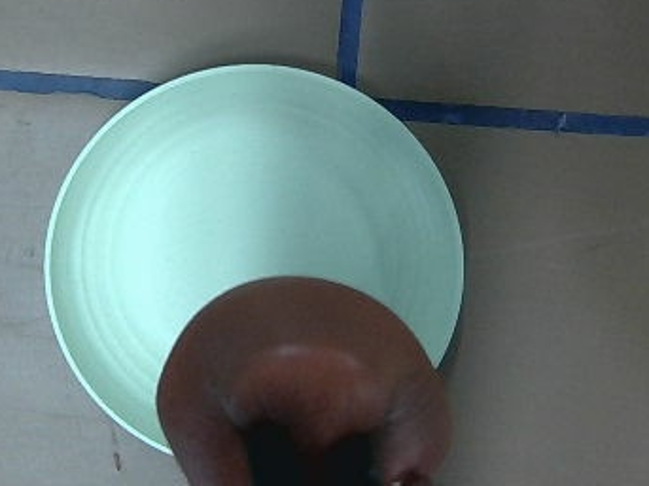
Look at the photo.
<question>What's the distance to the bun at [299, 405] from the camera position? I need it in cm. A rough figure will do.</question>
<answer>16 cm</answer>
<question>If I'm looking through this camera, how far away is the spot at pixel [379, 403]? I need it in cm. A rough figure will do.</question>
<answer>17 cm</answer>
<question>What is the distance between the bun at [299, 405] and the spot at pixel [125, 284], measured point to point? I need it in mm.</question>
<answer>291 mm</answer>
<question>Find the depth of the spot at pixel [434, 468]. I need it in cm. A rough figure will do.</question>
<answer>18 cm</answer>
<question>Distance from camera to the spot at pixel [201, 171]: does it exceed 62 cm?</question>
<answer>no</answer>
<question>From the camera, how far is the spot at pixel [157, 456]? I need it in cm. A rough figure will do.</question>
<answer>47 cm</answer>
